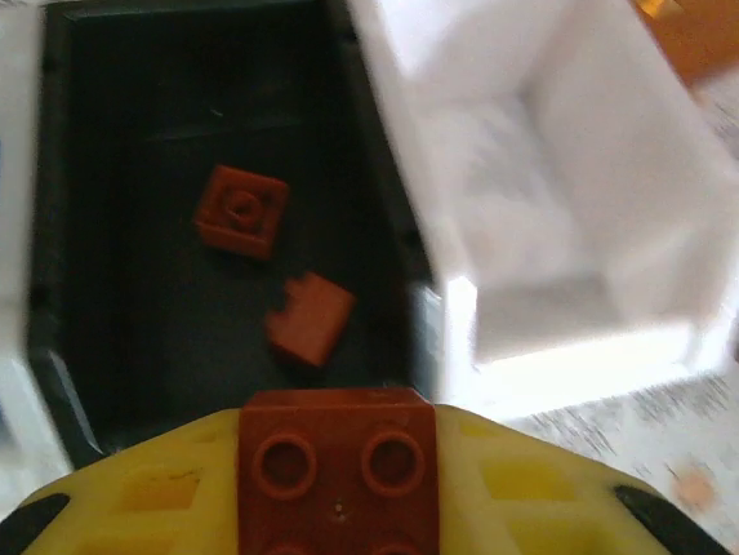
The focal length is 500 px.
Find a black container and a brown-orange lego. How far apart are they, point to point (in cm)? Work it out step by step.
Black container: at (56, 199), depth ≈ 15.7 cm
Brown-orange lego: at (337, 438), depth ≈ 7.3 cm
Offset in the image plane ≈ 9.8 cm
Depth offset = 15.7 - 7.3 = 8.4 cm
Distance = √(offset in the image plane² + depth offset²) = √(9.8² + 8.4²) = 12.9 cm
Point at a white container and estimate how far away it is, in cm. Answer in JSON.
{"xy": [4, 315], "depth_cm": 14.1}
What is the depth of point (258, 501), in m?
0.071
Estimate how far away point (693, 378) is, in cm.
22.6
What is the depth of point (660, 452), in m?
0.211
